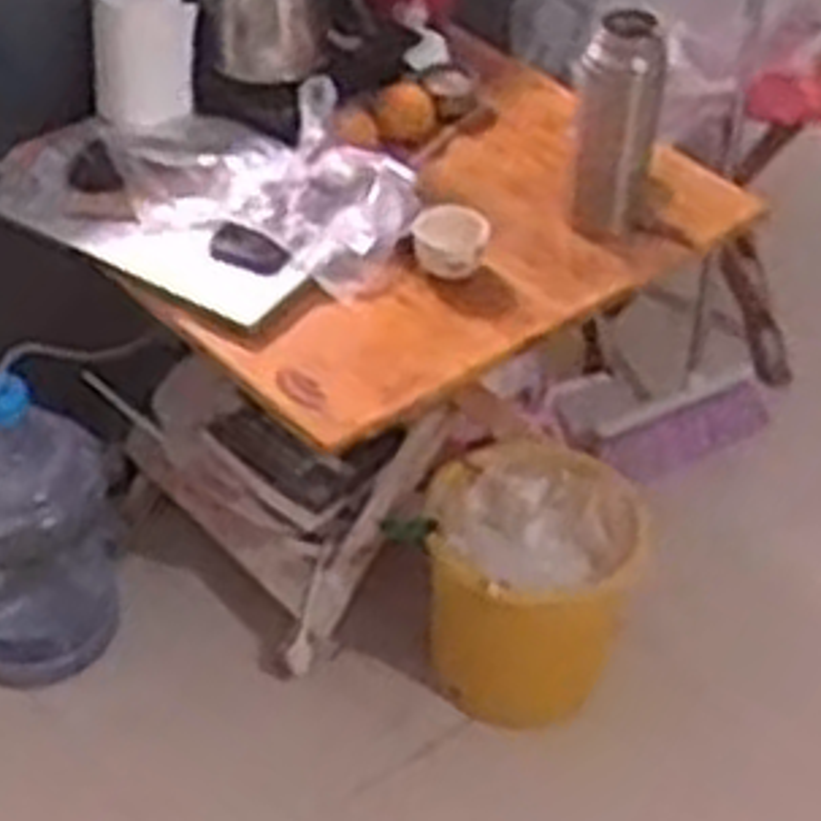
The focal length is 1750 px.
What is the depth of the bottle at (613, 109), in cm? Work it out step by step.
Edges: (619, 8), (615, 239)
True span ≈ 23.5 cm
Span in the image = √((619 - 615)² + (239 - 8)²) = 231 px
Depth = focal length × true span / span in the image = 1750 × 23.5 / 231 = 178.0 cm
